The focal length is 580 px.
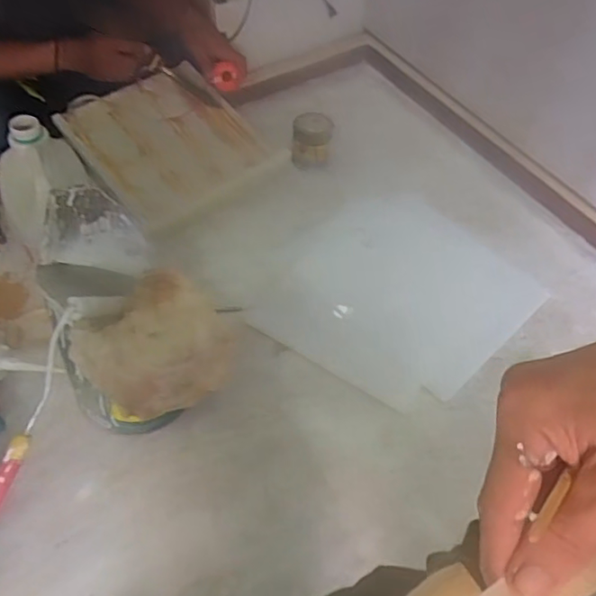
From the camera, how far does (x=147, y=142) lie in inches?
39.37

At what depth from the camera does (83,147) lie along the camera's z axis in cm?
97.0

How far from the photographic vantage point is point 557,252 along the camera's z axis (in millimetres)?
996

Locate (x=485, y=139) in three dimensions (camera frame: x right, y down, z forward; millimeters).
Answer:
(348, -295, 1077)

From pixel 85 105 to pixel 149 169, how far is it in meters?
0.162

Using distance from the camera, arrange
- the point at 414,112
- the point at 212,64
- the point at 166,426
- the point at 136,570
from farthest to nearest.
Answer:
1. the point at 414,112
2. the point at 212,64
3. the point at 166,426
4. the point at 136,570

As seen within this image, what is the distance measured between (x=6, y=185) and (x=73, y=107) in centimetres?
30.0

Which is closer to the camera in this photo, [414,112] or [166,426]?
[166,426]

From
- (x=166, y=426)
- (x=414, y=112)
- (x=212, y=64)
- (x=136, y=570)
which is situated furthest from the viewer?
(x=414, y=112)

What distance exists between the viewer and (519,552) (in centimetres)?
22.8

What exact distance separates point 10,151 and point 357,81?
2.361ft

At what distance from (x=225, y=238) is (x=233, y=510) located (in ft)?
1.454

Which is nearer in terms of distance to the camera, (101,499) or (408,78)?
(101,499)

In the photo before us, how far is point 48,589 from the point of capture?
65.9cm

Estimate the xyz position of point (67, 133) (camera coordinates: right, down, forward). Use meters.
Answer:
(-0.390, -0.277, 0.980)

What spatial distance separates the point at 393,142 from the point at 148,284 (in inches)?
25.59

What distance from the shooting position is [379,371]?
0.848 metres

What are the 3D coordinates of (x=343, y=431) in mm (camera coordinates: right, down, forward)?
(61, 180, 782)

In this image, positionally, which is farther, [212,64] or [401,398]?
[212,64]

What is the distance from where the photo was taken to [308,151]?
3.401 feet

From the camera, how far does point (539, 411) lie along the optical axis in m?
0.225

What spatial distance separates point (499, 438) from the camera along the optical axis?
0.236 metres

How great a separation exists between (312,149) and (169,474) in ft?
1.976
